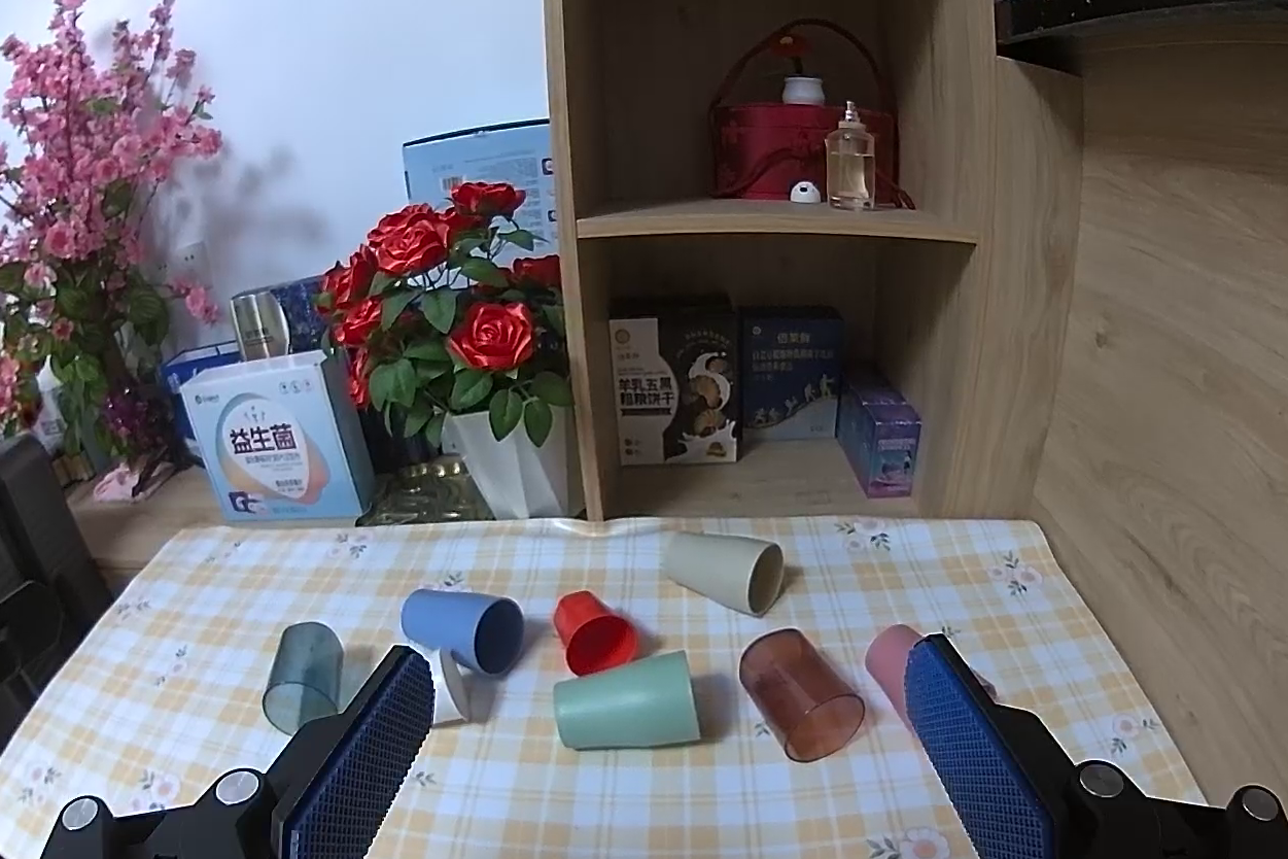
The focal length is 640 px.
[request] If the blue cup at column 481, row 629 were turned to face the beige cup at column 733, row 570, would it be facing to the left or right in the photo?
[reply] right
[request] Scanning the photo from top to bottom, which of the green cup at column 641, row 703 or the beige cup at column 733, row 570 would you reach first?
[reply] the beige cup
